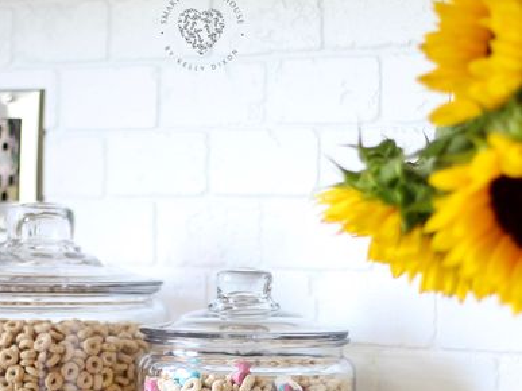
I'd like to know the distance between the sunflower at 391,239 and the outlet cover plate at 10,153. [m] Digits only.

0.69

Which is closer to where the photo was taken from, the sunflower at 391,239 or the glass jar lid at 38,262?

sunflower

